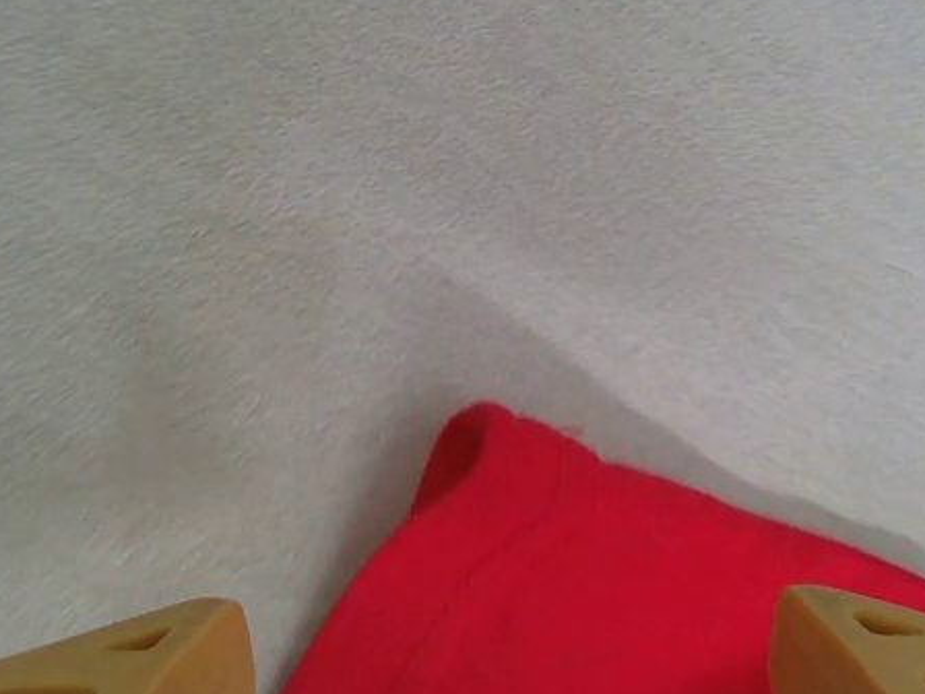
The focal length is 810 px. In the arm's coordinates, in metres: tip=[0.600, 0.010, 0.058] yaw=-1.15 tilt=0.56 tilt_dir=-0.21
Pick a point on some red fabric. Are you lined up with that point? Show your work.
Red fabric: at (539, 664)
Where the gripper would land: (442, 564)
Error right in the image ~ 0.016 m
Error up in the image ~ -0.018 m
Image right, in the arm's axes = (cos(yaw), sin(yaw)) = (cos(-1.15), sin(-1.15)) = (0.408, -0.913)
Image up, in the arm's axes = (-sin(yaw), cos(yaw)) = (0.913, 0.408)
Move = error right * image right + error up * image up = 0.016 * (0.408, -0.913) + (-0.018) * (0.913, 0.408) = (-0.010, -0.022) m
New position = tip + move = (0.600, 0.010) + (-0.010, -0.022) = (0.590, -0.012) m
Length of the move = sqrt((-0.010)**2 + (-0.022)**2) = 0.024 m
Lined up (within 0.02 m)? 0.024 >= 0.02, so no
